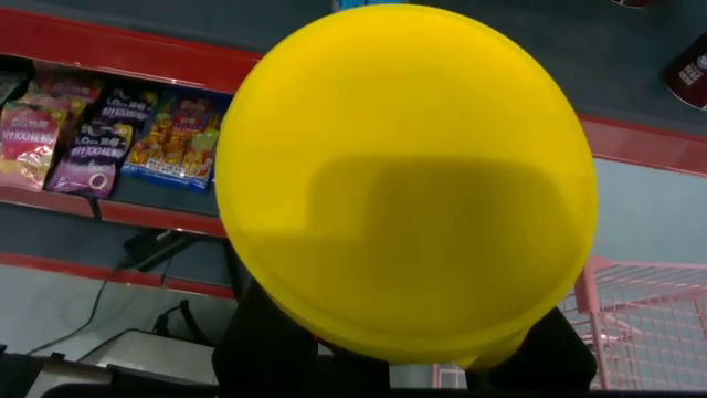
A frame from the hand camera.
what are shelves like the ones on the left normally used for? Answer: displaying goods for sale
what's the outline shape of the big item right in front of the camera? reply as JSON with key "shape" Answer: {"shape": "round"}
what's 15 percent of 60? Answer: it's 9
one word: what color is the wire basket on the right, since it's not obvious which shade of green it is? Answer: Pink
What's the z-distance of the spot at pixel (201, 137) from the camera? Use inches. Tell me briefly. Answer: Somewhere near 28.7 inches.
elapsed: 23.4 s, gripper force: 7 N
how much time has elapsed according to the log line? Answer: The elapsed time is 23.4 s.
